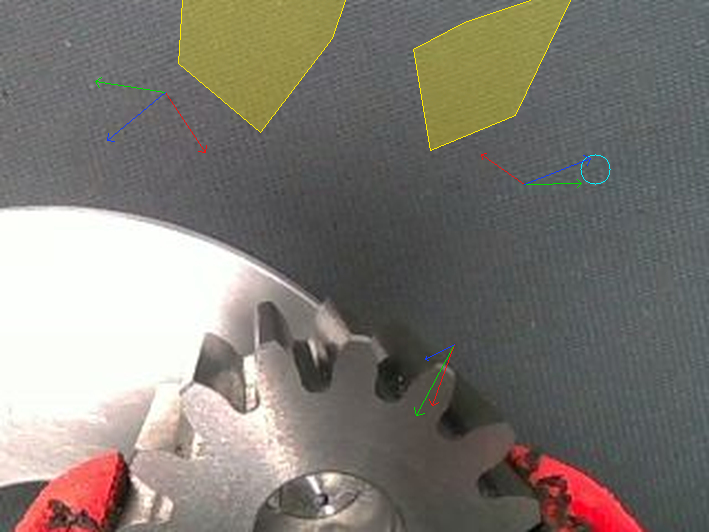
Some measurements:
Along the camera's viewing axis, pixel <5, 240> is twelve centimetres out.
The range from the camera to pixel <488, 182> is fourteen centimetres.
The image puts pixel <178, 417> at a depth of nine centimetres.
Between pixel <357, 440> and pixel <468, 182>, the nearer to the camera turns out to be pixel <357, 440>.
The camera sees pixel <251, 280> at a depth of thirteen centimetres.
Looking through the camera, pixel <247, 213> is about fourteen centimetres away.
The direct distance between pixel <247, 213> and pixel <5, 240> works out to four centimetres.
